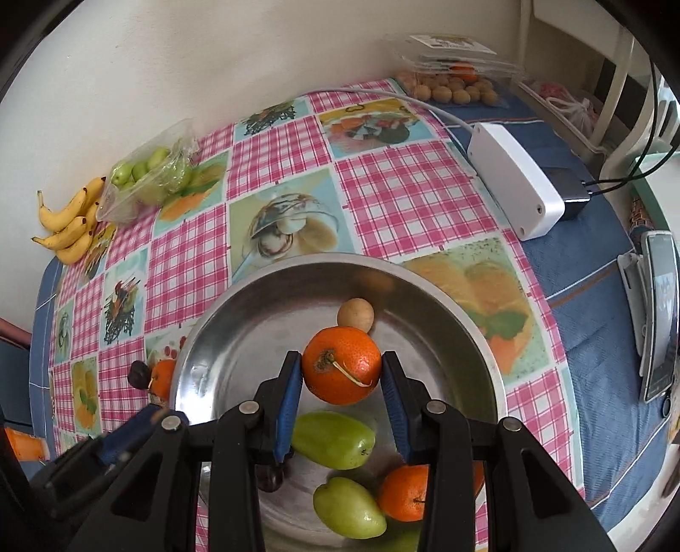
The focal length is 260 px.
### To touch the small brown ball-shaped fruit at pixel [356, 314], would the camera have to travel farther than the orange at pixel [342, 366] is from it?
yes

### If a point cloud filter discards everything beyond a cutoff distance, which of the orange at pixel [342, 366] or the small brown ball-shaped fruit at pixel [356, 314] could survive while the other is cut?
the orange

